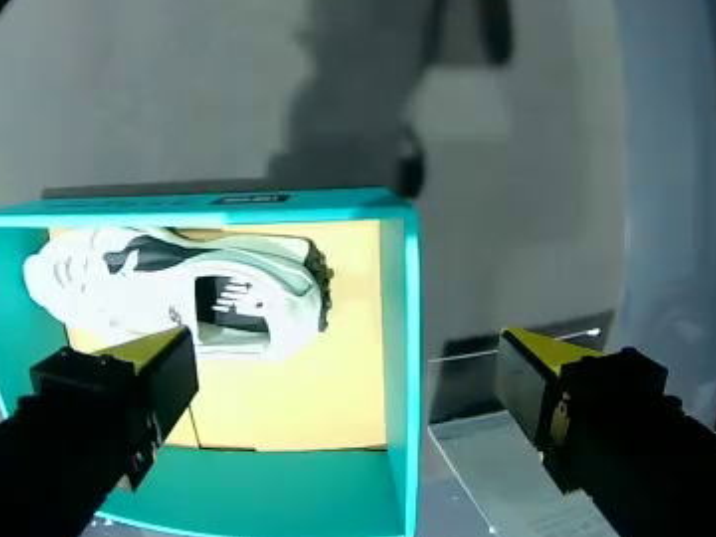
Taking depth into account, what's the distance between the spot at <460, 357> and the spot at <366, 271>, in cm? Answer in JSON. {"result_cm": 14.0}
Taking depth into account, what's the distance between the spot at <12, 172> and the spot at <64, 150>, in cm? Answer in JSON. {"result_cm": 8.8}
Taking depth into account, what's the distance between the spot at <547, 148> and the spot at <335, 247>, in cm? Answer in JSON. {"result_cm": 23.2}
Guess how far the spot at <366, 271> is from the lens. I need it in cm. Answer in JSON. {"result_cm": 39.6}
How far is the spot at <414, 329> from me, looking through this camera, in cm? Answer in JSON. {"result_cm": 26.4}
